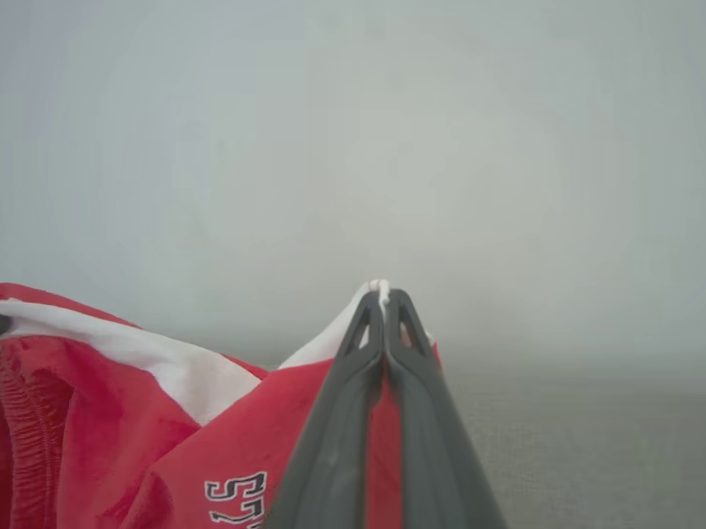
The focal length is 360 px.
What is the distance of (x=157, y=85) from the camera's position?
1.666 feet

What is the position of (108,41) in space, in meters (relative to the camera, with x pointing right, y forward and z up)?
(-0.311, 0.503, 0.285)

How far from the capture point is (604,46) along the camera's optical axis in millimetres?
323

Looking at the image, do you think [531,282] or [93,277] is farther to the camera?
[93,277]

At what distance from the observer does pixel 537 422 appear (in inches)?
12.55

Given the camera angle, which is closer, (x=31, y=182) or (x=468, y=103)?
(x=468, y=103)

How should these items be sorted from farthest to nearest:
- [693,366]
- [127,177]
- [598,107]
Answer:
[127,177] > [693,366] > [598,107]

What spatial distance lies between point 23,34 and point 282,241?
447 mm

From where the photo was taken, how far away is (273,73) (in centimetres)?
44.9

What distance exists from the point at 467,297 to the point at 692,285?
27.2 cm

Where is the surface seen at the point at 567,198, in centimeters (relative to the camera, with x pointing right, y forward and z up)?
(24.5, 38.8, 7.8)

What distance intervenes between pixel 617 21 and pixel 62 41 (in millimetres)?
670

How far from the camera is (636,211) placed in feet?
1.207

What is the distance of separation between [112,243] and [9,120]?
23.5 centimetres

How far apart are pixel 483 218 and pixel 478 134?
9.7cm

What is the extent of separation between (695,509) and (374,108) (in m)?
0.480

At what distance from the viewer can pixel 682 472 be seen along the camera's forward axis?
0.802ft

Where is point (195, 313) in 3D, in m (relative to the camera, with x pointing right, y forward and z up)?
(-0.283, 0.677, -0.089)

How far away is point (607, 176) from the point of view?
0.366 metres

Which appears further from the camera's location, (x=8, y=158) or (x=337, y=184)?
(x=8, y=158)

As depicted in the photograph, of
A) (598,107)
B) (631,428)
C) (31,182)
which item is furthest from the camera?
(31,182)

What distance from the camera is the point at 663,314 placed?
0.399 m

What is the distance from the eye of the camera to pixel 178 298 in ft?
2.212
